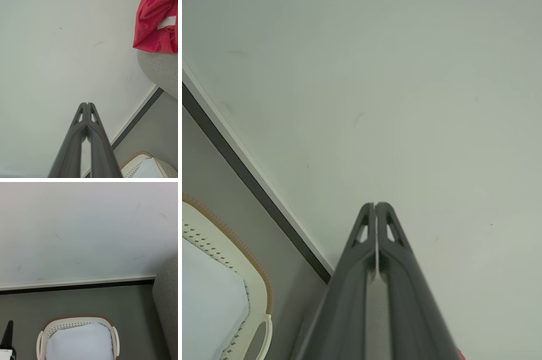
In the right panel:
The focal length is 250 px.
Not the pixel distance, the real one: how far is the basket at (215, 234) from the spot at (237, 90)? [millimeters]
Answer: I'd say 316 millimetres.
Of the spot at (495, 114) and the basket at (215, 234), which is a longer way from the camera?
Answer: I'd go with the spot at (495, 114).
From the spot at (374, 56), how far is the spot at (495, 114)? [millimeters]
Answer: 274 millimetres
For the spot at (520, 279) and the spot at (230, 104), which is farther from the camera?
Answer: The spot at (520, 279) is more distant.
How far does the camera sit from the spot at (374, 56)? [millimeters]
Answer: Estimated at 472 millimetres.
